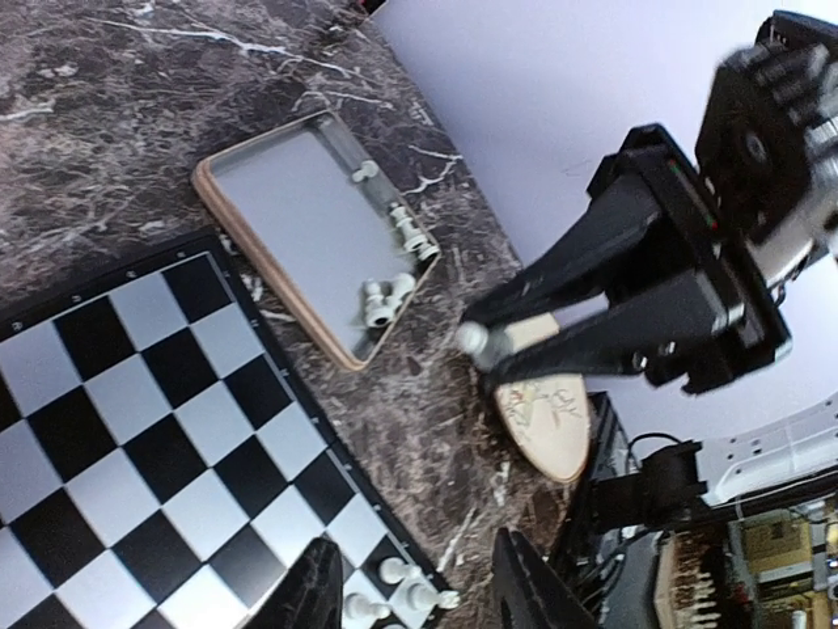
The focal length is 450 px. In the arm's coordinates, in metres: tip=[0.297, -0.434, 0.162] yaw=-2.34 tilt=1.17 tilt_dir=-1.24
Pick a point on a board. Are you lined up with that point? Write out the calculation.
Board: at (173, 464)
Spot straight below the gripper: (206, 545)
Offset right in the image ≈ -0.021 m
Offset up in the image ≈ 0.034 m
Image right, in the arm's axes = (cos(yaw), sin(yaw)) = (cos(-2.34), sin(-2.34)) = (-0.696, -0.718)
Image up, in the arm's axes = (-sin(yaw), cos(yaw)) = (0.718, -0.696)
Move = offset right * image right + offset up * image up = -0.021 * (-0.696, -0.718) + 0.034 * (0.718, -0.696) = (0.039, -0.009) m
Target = tip + move = (0.297, -0.434) + (0.039, -0.009) = (0.336, -0.443) m
Length of the move = sqrt(0.039^2 + (-0.009)^2) = 0.040 m
Lined up (within 0.02 m)? 0.040 >= 0.02, so no
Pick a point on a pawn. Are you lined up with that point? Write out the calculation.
Pawn: at (394, 569)
Spot straight below the gripper: (206, 545)
Offset right in the image ≈ 0.110 m
Offset up in the image ≈ -0.006 m
Image right, in the arm's axes = (cos(yaw), sin(yaw)) = (cos(-2.34), sin(-2.34)) = (-0.696, -0.718)
Image up, in the arm's axes = (-sin(yaw), cos(yaw)) = (0.718, -0.696)
Move = offset right * image right + offset up * image up = 0.110 * (-0.696, -0.718) + (-0.006) * (0.718, -0.696) = (-0.081, -0.075) m
Target = tip + move = (0.297, -0.434) + (-0.081, -0.075) = (0.216, -0.509) m
Length of the move = sqrt((-0.081)^2 + (-0.075)^2) = 0.110 m
Lined up (within 0.02 m)? 0.110 >= 0.02, so no
